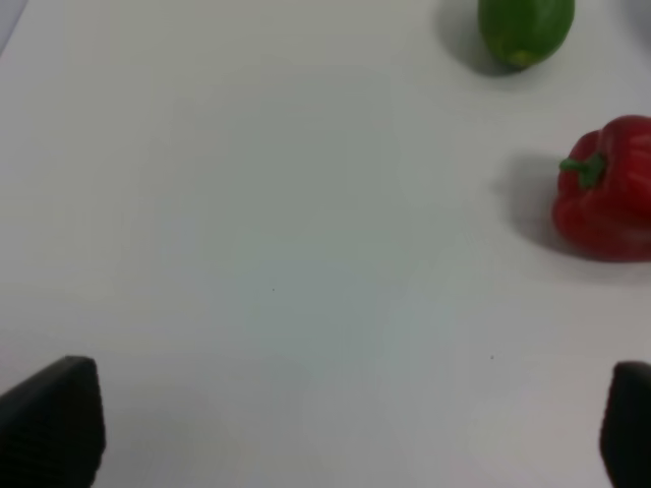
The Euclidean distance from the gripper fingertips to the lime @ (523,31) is 0.38 metres.
